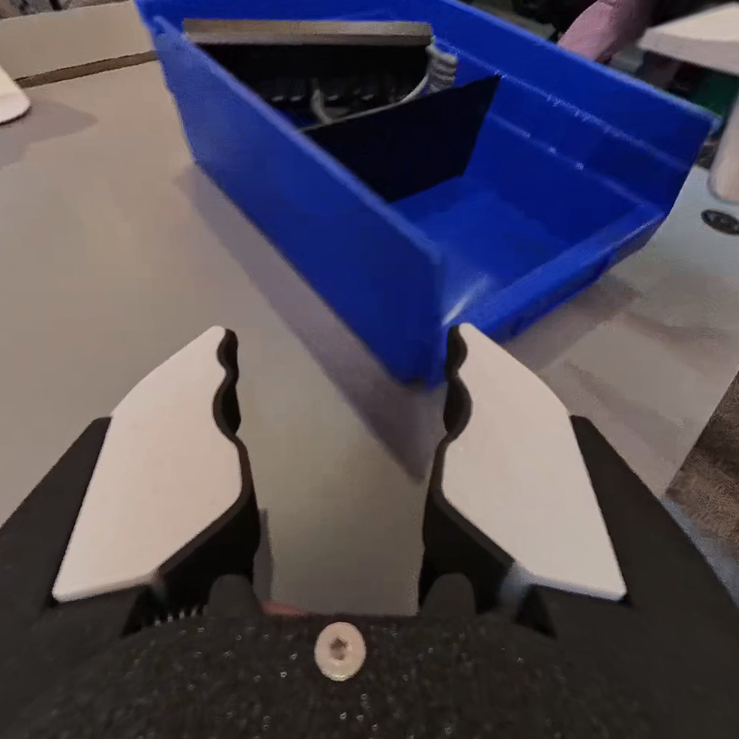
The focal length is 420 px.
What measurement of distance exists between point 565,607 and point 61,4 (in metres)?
2.426

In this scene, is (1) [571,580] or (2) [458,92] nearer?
(1) [571,580]

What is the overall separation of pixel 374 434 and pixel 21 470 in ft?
0.538

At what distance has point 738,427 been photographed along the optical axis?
110.9 cm

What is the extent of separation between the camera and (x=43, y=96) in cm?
36.0

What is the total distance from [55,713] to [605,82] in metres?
0.350

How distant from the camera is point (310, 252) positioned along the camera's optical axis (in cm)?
23.8

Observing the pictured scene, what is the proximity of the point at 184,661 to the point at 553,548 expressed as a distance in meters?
0.053

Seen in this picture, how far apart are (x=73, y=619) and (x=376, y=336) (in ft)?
0.606

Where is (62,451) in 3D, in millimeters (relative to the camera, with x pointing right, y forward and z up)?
(-145, 190, -38)

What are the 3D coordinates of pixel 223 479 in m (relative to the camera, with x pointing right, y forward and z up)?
(-0.026, 0.074, -0.019)

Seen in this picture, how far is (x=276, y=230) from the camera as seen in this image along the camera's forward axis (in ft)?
0.869

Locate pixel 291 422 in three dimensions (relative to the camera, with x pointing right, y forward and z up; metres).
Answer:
(-0.042, 0.215, -0.026)

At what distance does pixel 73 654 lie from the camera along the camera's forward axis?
0.051 m

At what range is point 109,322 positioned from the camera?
23.4 centimetres

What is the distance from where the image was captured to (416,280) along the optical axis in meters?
0.167

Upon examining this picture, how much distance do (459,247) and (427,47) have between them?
0.141 m

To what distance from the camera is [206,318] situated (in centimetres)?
24.5

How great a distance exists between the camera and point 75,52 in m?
0.414
